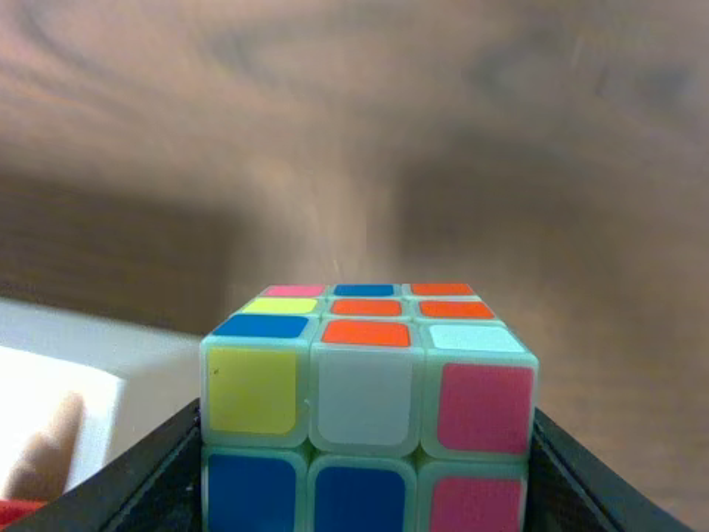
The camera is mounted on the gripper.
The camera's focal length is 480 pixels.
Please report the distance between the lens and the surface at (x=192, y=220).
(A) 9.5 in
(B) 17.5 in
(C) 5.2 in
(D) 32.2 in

A

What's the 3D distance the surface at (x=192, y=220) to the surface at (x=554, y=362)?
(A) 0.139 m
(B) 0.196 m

B

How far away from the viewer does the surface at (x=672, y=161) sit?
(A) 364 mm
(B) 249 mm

B

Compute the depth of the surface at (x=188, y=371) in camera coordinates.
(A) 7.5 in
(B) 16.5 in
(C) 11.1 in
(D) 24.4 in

A

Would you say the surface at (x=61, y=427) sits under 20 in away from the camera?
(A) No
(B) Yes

B

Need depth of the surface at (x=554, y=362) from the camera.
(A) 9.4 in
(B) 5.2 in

A

